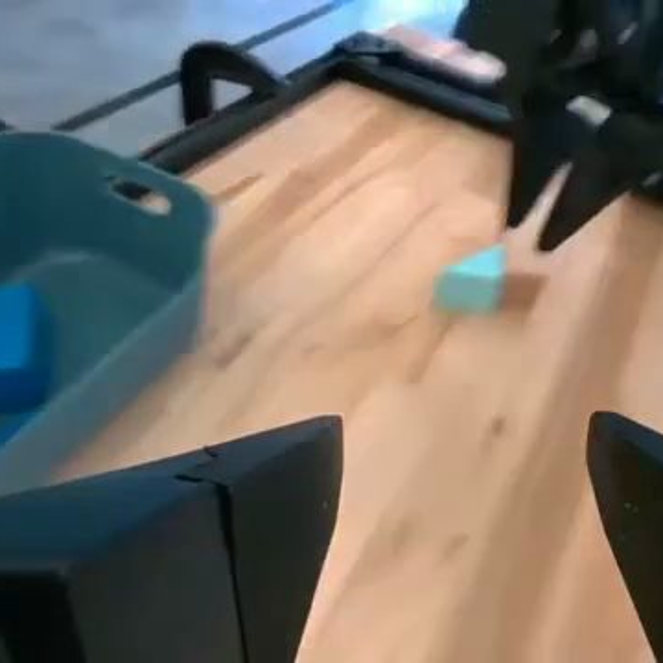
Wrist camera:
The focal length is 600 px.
Q1. Can you see if the teal bin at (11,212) is left of the fingertips? Return a boolean.
A1. True

Q2. Forward gap along the gripper's pointing direction between gripper tips and the blue block at (4,343)? Report lengths in m. No need to be exact. Just the number.
A2. 0.17

Q3. By how much, and which way, is the blue block at (4,343) off to the side of the gripper? Report lengths in m. No need to be exact. Just the number. Use signs: + is right.
A3. -0.21

Q4. What's the approach distance from the fingertips to the teal bin? Report lengths in m. No need to be exact. Just the number.
A4. 0.25

